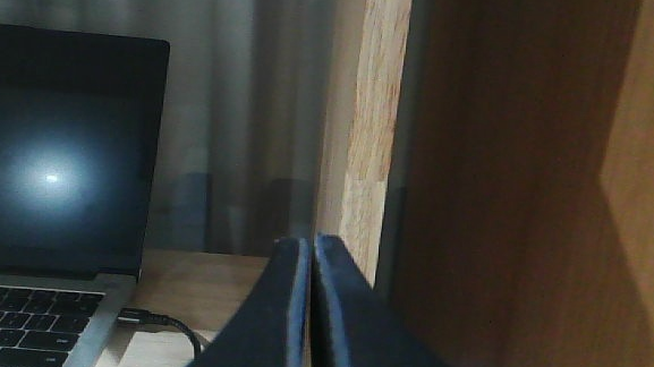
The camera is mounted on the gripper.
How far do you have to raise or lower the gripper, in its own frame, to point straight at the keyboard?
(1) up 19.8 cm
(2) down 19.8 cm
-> 2
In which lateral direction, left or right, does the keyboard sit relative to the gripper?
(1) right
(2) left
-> 2
